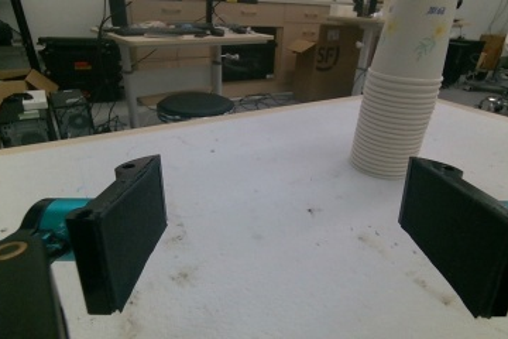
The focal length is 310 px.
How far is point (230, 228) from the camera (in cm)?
25.1
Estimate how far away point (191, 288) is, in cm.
19.6
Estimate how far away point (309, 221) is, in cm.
26.4
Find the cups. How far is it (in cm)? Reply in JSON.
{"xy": [400, 92], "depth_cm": 29.4}
